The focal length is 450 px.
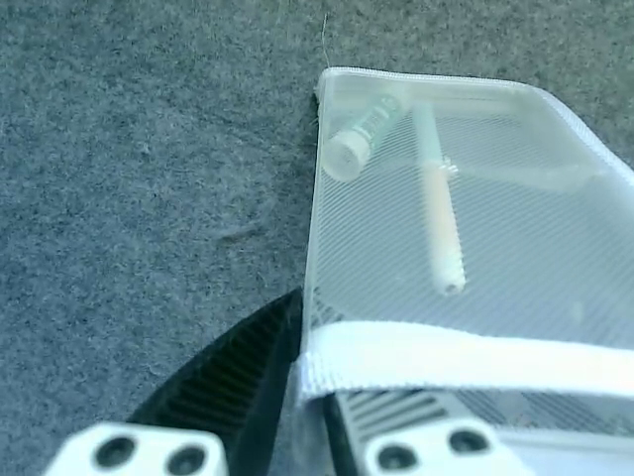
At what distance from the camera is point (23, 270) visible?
270mm

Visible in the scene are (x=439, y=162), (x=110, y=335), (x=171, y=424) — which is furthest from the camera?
(x=110, y=335)

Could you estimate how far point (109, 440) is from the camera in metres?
0.08

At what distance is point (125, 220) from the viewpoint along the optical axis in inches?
10.57

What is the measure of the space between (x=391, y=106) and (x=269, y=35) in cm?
8.5

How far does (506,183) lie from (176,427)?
0.21m

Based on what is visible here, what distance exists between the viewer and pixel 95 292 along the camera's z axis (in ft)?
0.88

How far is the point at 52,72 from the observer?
271 millimetres

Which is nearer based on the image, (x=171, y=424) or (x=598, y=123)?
(x=171, y=424)

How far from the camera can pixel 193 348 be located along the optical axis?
267mm

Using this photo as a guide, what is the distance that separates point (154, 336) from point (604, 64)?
0.31 meters

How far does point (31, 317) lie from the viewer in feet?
0.88

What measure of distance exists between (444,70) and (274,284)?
0.16 meters

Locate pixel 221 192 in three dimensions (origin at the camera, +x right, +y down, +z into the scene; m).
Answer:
(-0.057, -0.026, 0.267)

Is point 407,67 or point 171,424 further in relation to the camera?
point 407,67

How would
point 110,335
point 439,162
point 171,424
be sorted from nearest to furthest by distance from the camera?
point 171,424 → point 439,162 → point 110,335

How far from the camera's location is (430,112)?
253mm

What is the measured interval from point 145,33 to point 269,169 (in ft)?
0.36

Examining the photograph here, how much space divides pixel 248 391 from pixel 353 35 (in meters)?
0.23

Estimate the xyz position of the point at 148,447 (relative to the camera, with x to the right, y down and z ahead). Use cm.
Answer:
(-2.8, 3.5, 7.4)

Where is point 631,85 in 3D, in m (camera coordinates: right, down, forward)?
(0.183, -0.088, 0.259)

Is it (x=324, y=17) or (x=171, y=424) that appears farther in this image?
(x=324, y=17)

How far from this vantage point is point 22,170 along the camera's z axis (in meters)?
0.27
